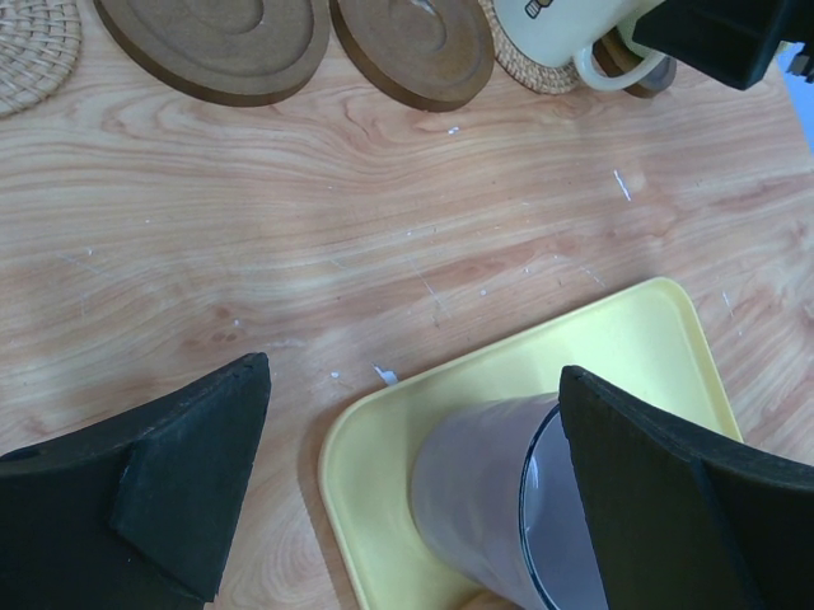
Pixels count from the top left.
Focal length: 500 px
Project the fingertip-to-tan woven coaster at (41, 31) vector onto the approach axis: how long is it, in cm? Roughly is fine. 13 centimetres.
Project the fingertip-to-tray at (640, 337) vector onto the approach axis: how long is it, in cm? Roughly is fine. 13 centimetres.
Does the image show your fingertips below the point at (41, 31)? Yes.
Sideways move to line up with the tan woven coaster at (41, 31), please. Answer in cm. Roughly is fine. Left: 15 centimetres.
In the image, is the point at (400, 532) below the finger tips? Yes.
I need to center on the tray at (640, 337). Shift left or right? Right.
